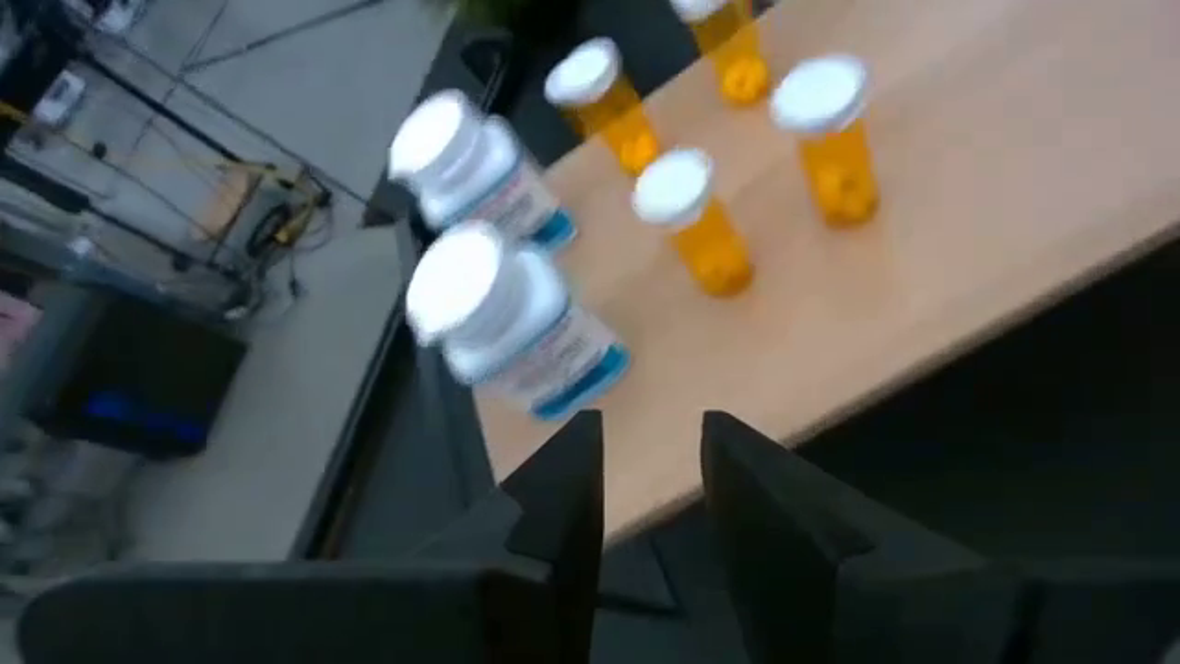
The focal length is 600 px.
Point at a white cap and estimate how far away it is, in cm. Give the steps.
Pixel: (817, 100)
Edge pixels: (773, 94), (865, 94)
Span in the image = 865 - 773 = 92 px
True span ≈ 2.7 cm
Distance = focal length × true span / span in the image = 600 × 2.7 / 92 = 17.6 cm
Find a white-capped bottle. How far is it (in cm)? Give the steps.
Pixel: (530, 349)
Edge pixels: (459, 379), (560, 277)
Span in the image = √((560 - 459)² + (379 - 277)²) = 144 px
True span ≈ 5.0 cm
Distance = focal length × true span / span in the image = 600 × 5.0 / 144 = 20.8 cm
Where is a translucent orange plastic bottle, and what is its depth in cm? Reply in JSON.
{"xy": [673, 201], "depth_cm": 19.3}
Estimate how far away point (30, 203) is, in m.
2.379
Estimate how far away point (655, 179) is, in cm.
20.0
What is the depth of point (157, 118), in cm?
286.4
